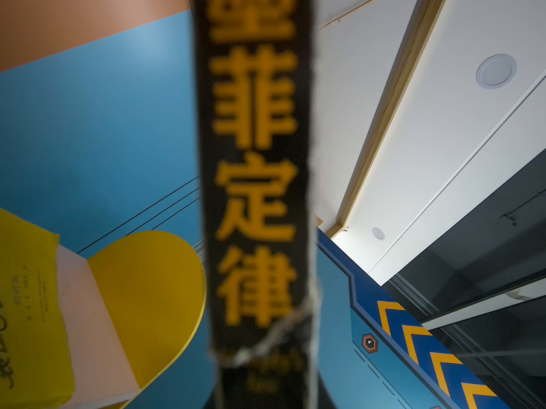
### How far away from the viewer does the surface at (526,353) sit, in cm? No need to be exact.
approximately 215 centimeters

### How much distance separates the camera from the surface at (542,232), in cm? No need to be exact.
approximately 208 centimeters

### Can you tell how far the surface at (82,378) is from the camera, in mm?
approximately 208 millimeters

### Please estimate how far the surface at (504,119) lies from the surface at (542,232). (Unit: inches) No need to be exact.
approximately 67 inches

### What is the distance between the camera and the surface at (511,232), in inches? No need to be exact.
approximately 89 inches

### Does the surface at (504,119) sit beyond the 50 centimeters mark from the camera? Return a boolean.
true

